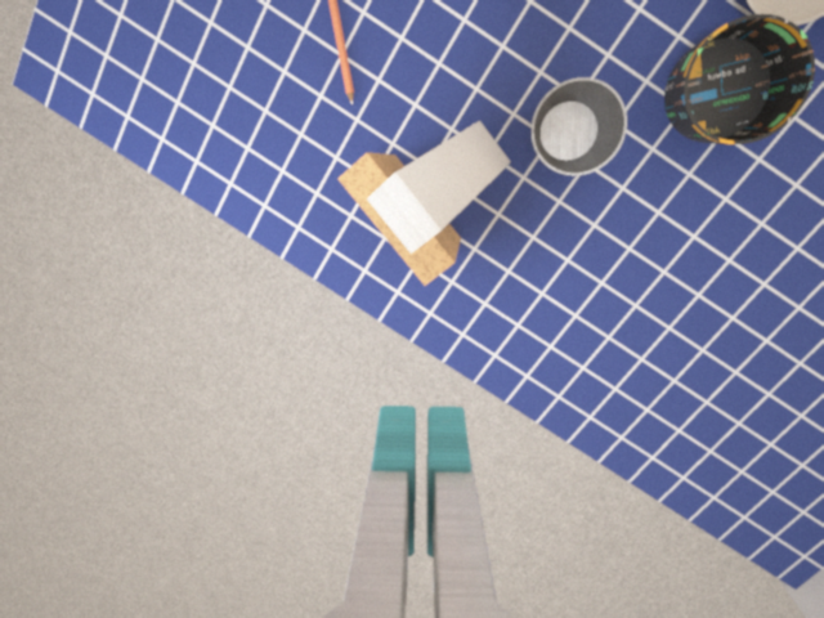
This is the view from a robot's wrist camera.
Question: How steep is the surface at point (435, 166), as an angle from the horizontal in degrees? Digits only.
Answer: 68

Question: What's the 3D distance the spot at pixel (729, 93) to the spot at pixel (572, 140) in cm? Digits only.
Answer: 16.0

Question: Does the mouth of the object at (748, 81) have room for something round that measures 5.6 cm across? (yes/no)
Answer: yes

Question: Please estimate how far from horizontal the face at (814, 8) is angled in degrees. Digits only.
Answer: 51

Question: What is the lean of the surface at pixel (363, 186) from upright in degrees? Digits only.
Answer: 90

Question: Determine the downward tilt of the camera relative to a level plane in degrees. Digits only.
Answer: 72

